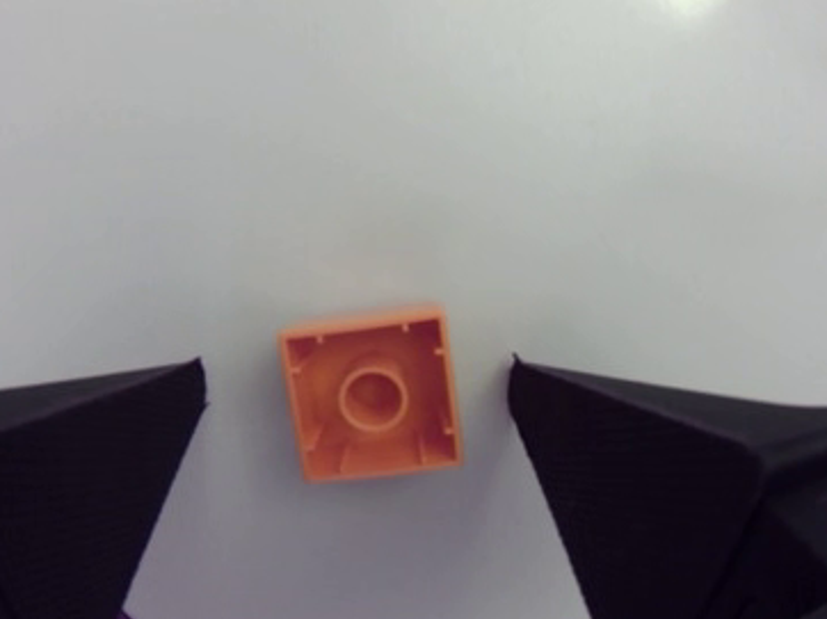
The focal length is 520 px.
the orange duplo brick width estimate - 3 centimeters
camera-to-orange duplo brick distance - 9 centimeters
